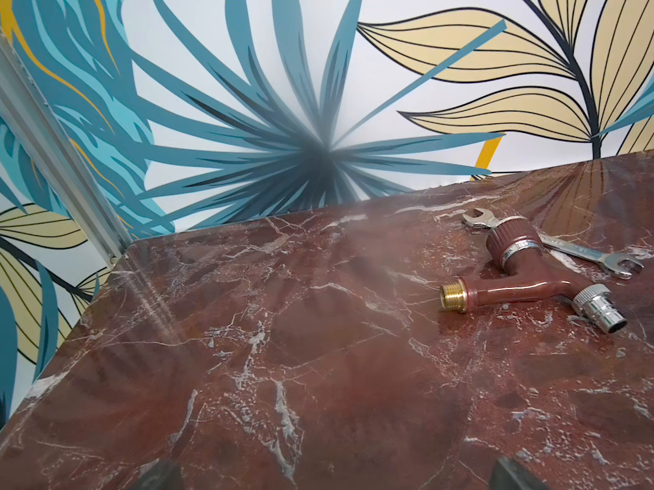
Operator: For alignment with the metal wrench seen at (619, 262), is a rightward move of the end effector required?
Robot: Yes.
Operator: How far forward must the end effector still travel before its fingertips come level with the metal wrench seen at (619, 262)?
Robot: Roughly 18.5 centimeters ahead of the tips.
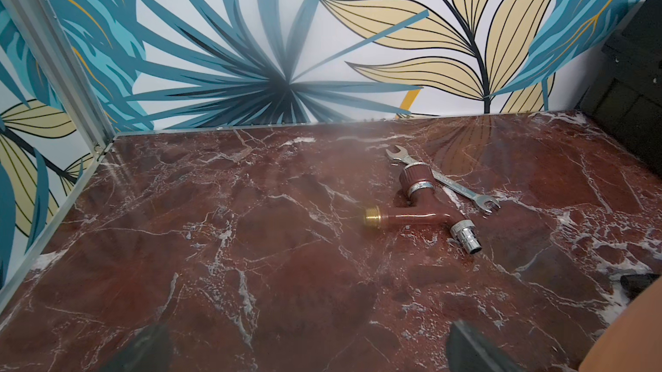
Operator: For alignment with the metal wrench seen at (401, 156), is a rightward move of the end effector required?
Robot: Yes.
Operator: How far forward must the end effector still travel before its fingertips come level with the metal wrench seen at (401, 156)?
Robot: Roughly 30.5 centimeters ahead of the tips.
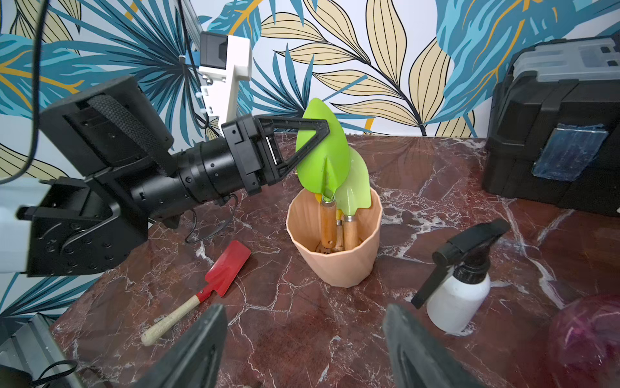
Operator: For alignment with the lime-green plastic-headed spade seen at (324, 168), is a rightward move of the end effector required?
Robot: Yes.
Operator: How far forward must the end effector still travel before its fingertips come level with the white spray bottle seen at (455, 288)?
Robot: Roughly 9.7 centimeters ahead of the tips.
